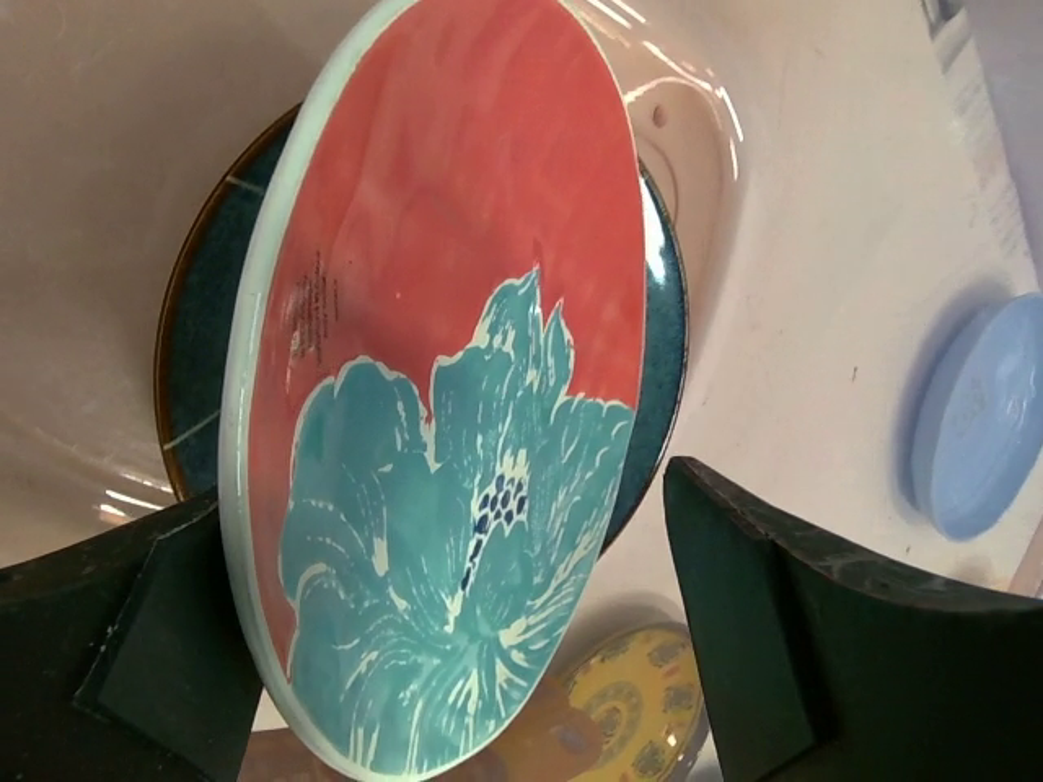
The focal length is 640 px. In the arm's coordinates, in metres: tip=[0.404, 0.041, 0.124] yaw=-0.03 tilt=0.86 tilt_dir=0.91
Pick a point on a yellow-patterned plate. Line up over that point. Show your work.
Yellow-patterned plate: pixel (639, 688)
Where the gripper would land: (336, 389)
Gap right in the picture ≈ 0.170 m
Gap up in the picture ≈ -0.202 m
Picture right, in the arm's axes = (cos(yaw), sin(yaw)) = (cos(-0.03), sin(-0.03)) = (1.000, -0.030)
Picture up, in the arm's axes = (-sin(yaw), cos(yaw)) = (0.030, 1.000)
Move = gap right × picture right + gap up × picture up = 0.170 × (1.000, -0.030) + (-0.202) × (0.030, 1.000) = (0.164, -0.207) m
New position = tip + move = (0.404, 0.041) + (0.164, -0.207) = (0.568, -0.166) m
Length of the move = √(0.164² + (-0.207)²) = 0.264 m
Lined up to begin with (within 0.02 m)? 0.264 ≥ 0.02, so no
